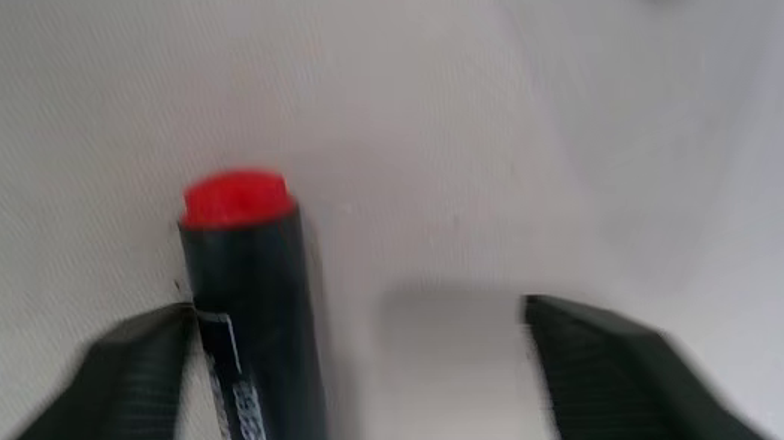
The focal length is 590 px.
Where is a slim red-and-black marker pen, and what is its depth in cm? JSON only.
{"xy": [241, 230], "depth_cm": 8.5}
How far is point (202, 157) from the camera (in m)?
0.10
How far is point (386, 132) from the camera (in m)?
0.10
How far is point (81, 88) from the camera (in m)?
0.09
